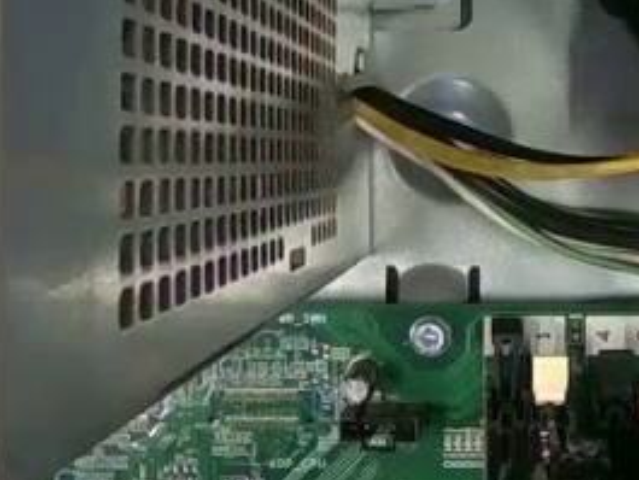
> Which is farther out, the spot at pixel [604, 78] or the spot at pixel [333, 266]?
The spot at pixel [604, 78]
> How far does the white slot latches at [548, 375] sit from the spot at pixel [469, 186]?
4.1 centimetres
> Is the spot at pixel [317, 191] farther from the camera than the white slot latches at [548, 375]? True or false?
False
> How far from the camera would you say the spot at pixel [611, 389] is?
18.7 centimetres
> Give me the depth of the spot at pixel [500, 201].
18.1 centimetres
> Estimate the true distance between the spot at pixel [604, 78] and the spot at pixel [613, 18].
1.3 centimetres
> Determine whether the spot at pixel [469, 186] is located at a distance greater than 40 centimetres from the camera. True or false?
False
